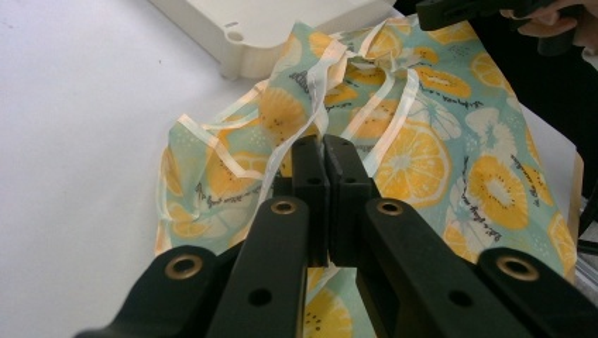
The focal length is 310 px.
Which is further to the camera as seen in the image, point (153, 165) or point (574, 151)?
point (574, 151)

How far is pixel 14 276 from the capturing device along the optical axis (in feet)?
0.484

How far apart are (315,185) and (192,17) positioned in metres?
0.233

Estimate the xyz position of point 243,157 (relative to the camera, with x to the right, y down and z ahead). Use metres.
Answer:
(-0.030, -0.007, 0.165)

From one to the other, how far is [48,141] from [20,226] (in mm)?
55

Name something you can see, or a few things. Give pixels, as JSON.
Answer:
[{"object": "cloth", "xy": [423, 154]}]

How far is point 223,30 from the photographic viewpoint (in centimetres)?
23.6

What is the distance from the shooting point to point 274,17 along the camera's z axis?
33.3cm

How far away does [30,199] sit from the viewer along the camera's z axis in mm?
167

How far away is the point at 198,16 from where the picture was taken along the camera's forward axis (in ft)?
0.815

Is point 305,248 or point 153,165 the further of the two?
point 153,165

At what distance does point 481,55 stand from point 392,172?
174 millimetres

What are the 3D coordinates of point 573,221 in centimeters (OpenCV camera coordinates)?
(28.9, 5.5, 32.0)

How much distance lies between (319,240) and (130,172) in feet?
0.508

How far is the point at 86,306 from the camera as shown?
0.150 meters

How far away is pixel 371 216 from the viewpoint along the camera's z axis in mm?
75

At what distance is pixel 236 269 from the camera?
0.058 m

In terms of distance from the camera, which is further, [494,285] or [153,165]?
[153,165]
